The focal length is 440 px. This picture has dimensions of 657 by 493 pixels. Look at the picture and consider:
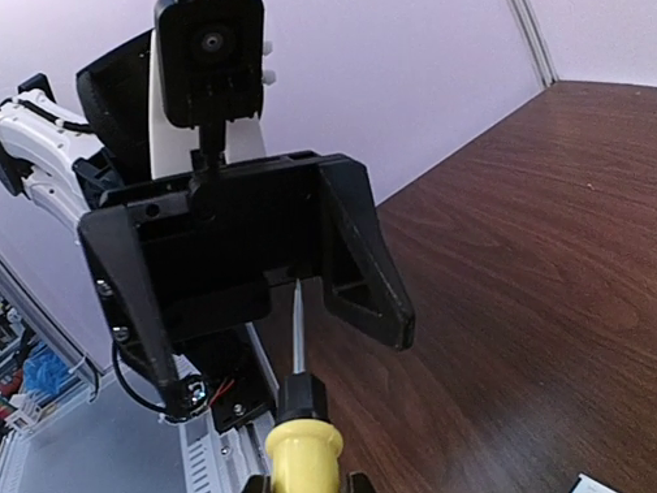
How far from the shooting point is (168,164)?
21.8 cm

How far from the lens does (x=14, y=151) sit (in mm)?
360

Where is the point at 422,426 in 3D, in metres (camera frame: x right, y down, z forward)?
(0.074, 0.139, 0.320)

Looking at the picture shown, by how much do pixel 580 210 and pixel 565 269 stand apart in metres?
0.096

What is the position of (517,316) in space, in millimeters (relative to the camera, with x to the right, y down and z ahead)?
(166, 60, 361)

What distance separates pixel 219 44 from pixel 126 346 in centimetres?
11.5

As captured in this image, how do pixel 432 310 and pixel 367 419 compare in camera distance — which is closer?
pixel 367 419

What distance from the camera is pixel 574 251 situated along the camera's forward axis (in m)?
0.385

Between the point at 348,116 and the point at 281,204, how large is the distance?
52.8 centimetres

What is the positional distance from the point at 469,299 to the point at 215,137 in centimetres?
31.8

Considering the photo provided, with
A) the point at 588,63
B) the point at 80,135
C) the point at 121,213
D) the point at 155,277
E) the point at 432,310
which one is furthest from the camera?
the point at 588,63

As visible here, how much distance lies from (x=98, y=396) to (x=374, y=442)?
48.8 centimetres

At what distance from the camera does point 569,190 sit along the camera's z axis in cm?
46.0

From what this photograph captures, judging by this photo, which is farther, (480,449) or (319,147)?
(319,147)

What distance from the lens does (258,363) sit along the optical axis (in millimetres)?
478

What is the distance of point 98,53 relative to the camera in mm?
515

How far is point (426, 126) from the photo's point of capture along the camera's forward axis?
0.723 metres

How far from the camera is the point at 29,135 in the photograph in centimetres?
33.3

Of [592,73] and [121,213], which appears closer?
[121,213]

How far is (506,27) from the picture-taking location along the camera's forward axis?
2.406 ft

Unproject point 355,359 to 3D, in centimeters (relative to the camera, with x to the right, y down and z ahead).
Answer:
(2.7, 11.0, 42.1)

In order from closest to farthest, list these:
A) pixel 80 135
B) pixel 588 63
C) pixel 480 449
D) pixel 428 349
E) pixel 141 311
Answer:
pixel 141 311 → pixel 480 449 → pixel 80 135 → pixel 428 349 → pixel 588 63

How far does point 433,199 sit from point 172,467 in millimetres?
471
